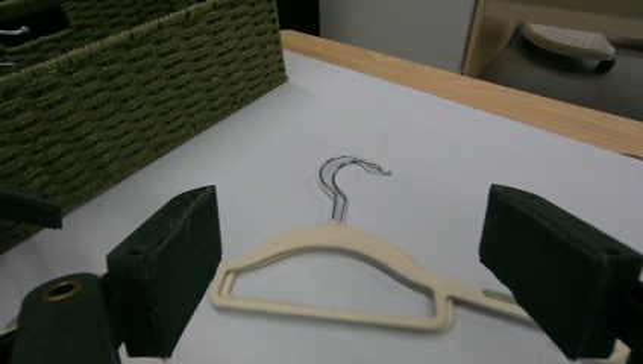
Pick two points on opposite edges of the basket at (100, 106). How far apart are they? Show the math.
Actual size ≈ 11.6 cm
Edge pixels: (113, 34), (163, 153)
Size in pixels = √((163 - 113)² + (153 - 34)²) = 129 px
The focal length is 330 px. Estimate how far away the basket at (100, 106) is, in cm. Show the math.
Distance = focal length × actual size / size in pixels = 330 × 11.6 / 129 = 29.7 cm
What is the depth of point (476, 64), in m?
1.405
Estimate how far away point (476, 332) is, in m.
0.195
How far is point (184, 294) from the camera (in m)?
0.076
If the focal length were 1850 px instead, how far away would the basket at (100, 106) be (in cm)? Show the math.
Distance = focal length × actual size / size in pixels = 1850 × 11.6 / 129 = 166.4 cm
